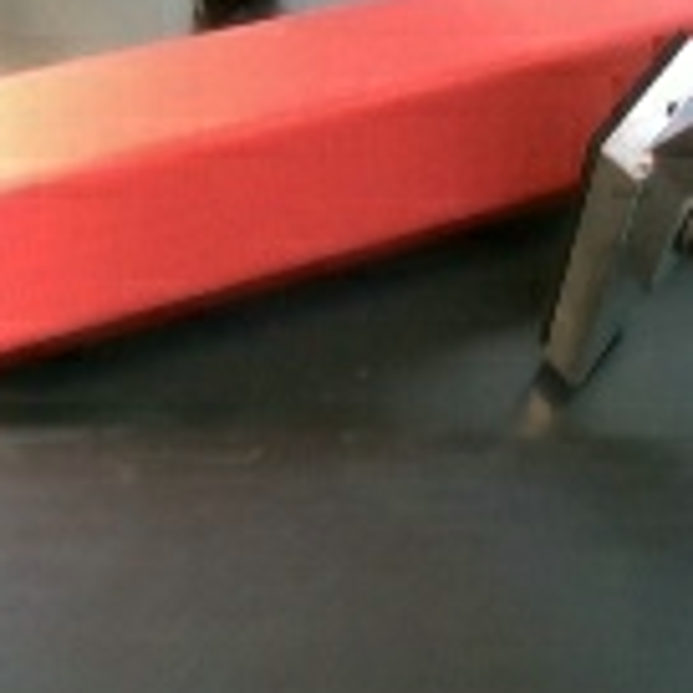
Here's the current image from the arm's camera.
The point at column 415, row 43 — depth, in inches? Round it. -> About 5 inches.
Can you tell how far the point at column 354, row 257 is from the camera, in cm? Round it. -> About 12 centimetres.
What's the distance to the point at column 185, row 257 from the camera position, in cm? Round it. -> About 12 centimetres.
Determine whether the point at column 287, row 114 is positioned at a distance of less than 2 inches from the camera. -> Nope.
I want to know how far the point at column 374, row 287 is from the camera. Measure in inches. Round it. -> About 5 inches.
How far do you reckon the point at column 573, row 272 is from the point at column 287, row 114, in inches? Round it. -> About 2 inches.
